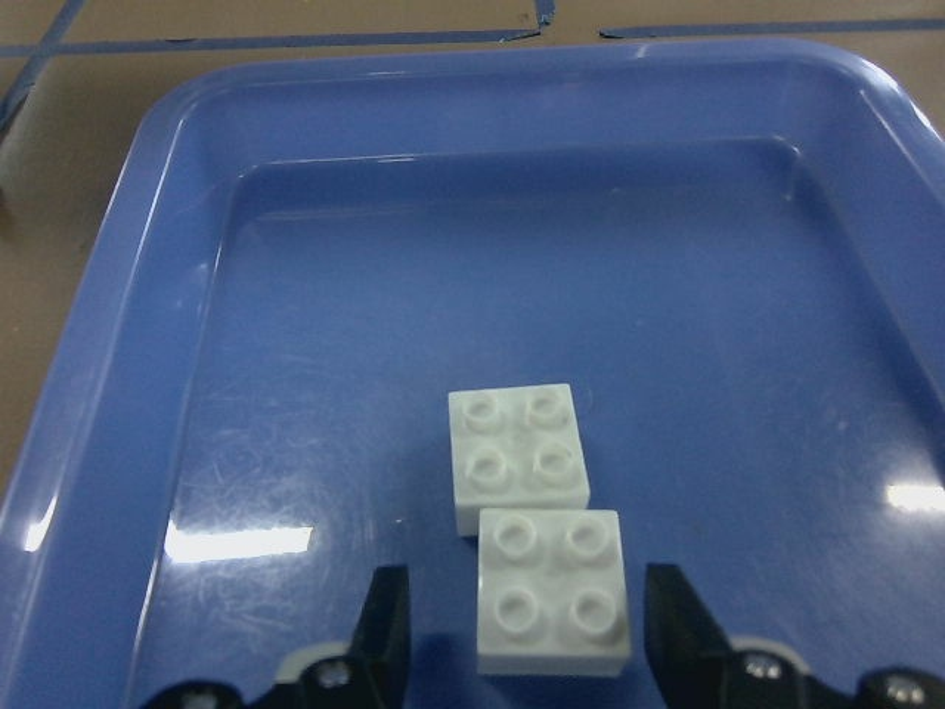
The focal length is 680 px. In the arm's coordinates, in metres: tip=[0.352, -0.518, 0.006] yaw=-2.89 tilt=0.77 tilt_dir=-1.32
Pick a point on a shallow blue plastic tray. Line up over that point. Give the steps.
Shallow blue plastic tray: pixel (90, 414)
Where the gripper would land: (527, 606)
Error right in the picture ≈ -0.105 m
Error up in the picture ≈ 0.040 m
Picture right, in the arm's axes = (cos(yaw), sin(yaw)) = (cos(-2.89), sin(-2.89)) = (-0.969, -0.249)
Picture up, in the arm's axes = (-sin(yaw), cos(yaw)) = (0.249, -0.969)
Move = error right * picture right + error up * picture up = -0.105 * (-0.969, -0.249) + 0.040 * (0.249, -0.969) = (0.112, -0.013) m
Target = tip + move = (0.352, -0.518) + (0.112, -0.013) = (0.464, -0.531) m
Length of the move = sqrt(0.112^2 + (-0.013)^2) = 0.113 m
Already lined up (within 0.02 m)? 0.113 >= 0.02, so no
